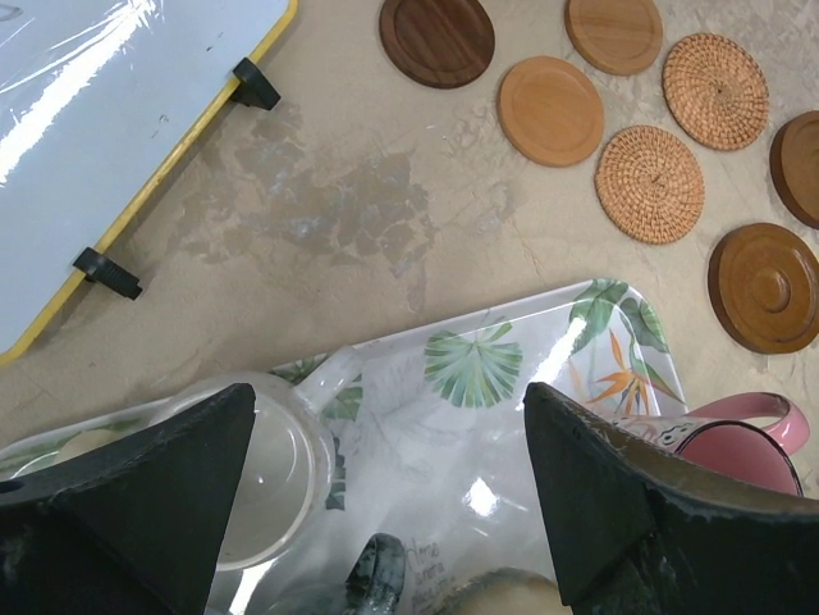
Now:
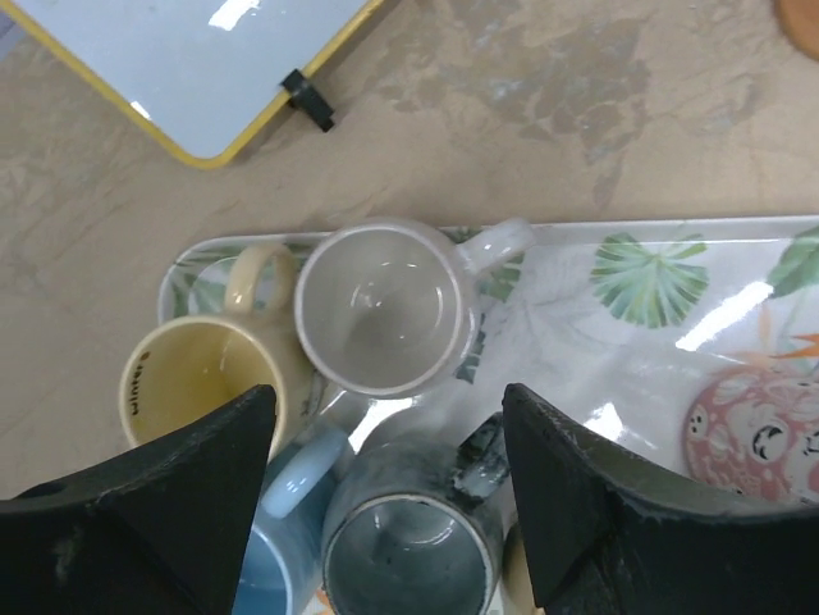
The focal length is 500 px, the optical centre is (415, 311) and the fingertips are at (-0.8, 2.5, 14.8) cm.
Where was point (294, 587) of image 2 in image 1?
out of view
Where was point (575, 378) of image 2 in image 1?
[438, 473]
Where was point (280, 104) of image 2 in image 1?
[76, 283]
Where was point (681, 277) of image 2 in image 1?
[500, 355]
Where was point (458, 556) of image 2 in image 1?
out of view
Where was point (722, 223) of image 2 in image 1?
[518, 303]
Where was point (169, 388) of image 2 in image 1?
out of view
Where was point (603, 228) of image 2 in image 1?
[425, 331]
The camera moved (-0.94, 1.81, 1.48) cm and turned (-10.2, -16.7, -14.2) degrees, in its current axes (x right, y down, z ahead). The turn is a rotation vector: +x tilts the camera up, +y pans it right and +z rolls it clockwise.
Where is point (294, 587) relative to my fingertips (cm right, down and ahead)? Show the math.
In image 1: out of view, so can't triangulate
Depth by eye ~ 23.9 cm
Right of the camera ~ -5.9 cm
Down from the camera ~ 13.3 cm
Offset = (right, down, depth) - fingertips = (-5.9, 13.3, 23.9) - (-0.8, 2.5, 14.8) = (-5.1, 10.8, 9.1) cm
Between the fingers? no
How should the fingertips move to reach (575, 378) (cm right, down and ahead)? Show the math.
In image 1: (438, 473)
Lens distortion: small
With the camera's turn undone = (438, 473) rotated by (10.2, 16.7, 14.2) degrees = (554, 403)
Shift in y = 403 - 378 = 25 px
Pixels from centre = 403 - 311 = 92 px
Depth = (focal length * move down - pixels from centre * move ahead) / shift = (500 * 1.81 - 92 * 1.48) / 25 = (905 - 136.16) / 25 = 768.84 / 25 = 30.8 cm
Right of the camera = (x - centre x) * depth / focal length = (575 - 415) * 30.8 / 500 = 9.9 cm
Down from the camera = (y - centre y) * depth / focal length = (378 - 311) * 30.8 / 500 = 4.1 cm
Offset = (right, down, depth) - fingertips = (9.9, 4.1, 30.8) - (-0.8, 2.5, 14.8) = (10.7, 1.6, 16.0) cm
Between the fingers? no
